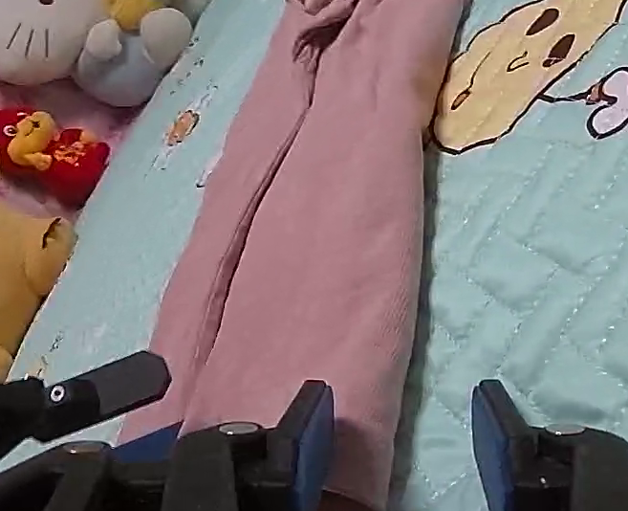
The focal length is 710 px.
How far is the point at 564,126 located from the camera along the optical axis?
202mm

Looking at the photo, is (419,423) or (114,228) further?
(114,228)

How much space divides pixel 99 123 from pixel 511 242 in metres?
1.61

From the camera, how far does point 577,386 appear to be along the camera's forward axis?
0.15m

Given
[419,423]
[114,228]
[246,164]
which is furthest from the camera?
[114,228]

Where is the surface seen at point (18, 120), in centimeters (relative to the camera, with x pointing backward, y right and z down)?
(-146.3, -66.3, -29.0)

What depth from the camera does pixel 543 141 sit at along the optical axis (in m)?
0.21

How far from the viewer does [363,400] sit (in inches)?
7.29

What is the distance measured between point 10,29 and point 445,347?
1562 mm

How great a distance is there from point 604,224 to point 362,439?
0.269 feet

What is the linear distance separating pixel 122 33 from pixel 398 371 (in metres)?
1.53

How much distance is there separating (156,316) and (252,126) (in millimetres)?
155

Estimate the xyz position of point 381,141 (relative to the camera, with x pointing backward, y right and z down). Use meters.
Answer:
(-0.269, 0.026, -0.044)

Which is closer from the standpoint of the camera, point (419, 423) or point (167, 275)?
point (419, 423)

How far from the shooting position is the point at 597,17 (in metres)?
0.22

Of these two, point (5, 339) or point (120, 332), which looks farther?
point (5, 339)

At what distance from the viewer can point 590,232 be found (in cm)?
17.1

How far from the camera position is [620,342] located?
5.70 inches

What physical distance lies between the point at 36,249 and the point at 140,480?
114.3 cm

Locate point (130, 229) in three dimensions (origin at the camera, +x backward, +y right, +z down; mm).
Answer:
(-768, -204, -28)

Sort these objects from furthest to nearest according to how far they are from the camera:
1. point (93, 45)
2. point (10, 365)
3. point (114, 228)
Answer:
point (93, 45)
point (10, 365)
point (114, 228)

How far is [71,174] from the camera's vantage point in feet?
4.76

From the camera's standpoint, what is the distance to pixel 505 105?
0.779ft
